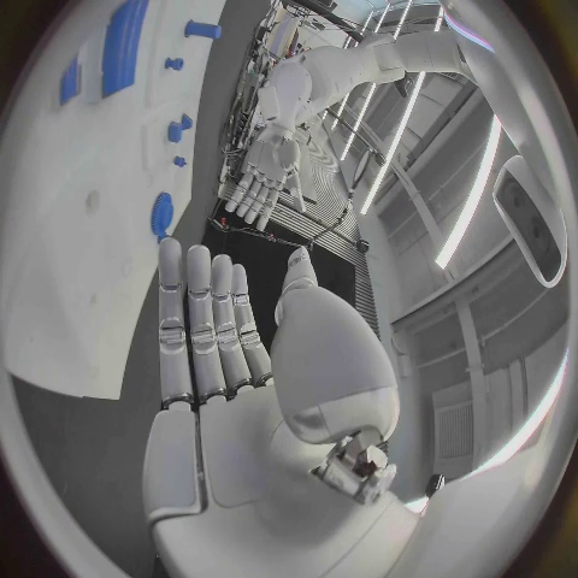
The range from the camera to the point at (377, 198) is 293.8 centimetres.
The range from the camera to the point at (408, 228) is 221.4 centimetres.
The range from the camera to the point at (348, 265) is 153.3 centimetres.
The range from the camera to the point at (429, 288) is 175.0 centimetres.
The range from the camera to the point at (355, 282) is 151.0 centimetres.
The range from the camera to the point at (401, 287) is 218.8 centimetres.
